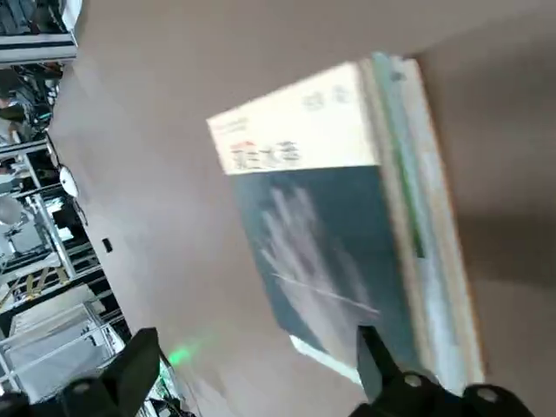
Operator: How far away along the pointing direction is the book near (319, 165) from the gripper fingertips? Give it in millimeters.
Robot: 54 millimeters
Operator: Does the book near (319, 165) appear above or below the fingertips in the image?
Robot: above
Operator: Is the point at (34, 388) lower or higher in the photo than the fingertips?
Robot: lower
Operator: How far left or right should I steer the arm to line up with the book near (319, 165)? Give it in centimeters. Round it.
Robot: 3 centimeters right
